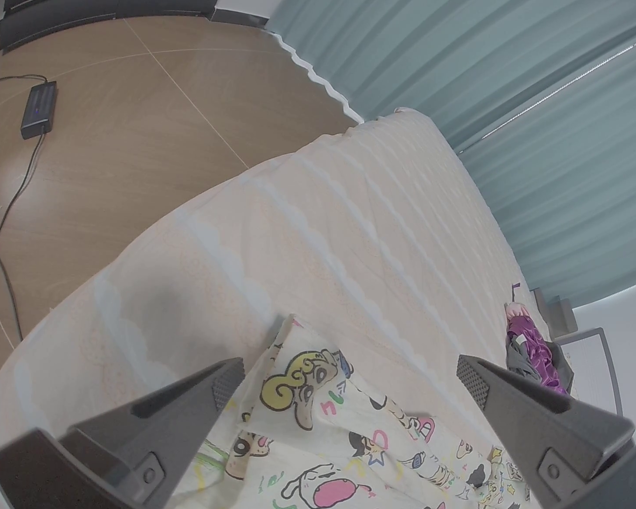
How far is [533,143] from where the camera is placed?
2.797ft

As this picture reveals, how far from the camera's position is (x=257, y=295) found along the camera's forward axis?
0.15 metres

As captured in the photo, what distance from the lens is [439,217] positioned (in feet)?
1.37

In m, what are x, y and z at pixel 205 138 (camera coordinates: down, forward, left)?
(-0.374, 0.666, 0.379)

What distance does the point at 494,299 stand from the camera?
458mm

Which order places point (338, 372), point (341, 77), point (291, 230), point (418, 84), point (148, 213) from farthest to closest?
point (341, 77) → point (418, 84) → point (148, 213) → point (291, 230) → point (338, 372)

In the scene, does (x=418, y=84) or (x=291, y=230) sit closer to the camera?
(x=291, y=230)

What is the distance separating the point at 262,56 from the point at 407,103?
931mm

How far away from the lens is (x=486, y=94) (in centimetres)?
87.7

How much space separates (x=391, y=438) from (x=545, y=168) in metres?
1.62

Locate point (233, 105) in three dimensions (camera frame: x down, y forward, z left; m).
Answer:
(-0.592, 0.795, 0.355)

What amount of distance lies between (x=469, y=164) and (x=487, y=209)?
1.416 feet

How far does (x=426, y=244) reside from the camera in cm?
32.8

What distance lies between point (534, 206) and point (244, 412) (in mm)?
1744

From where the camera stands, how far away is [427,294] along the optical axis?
0.27 m

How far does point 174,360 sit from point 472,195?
98.1cm

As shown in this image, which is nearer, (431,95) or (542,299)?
(431,95)

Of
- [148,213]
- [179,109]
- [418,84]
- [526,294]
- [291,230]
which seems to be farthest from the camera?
[418,84]

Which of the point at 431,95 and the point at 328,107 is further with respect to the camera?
the point at 328,107

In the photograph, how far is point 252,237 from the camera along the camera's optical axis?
0.17 m

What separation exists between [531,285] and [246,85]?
237.7 cm

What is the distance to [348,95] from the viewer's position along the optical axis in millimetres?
1331

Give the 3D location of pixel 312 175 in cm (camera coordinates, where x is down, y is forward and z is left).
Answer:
(-8.7, 24.3, 0.7)
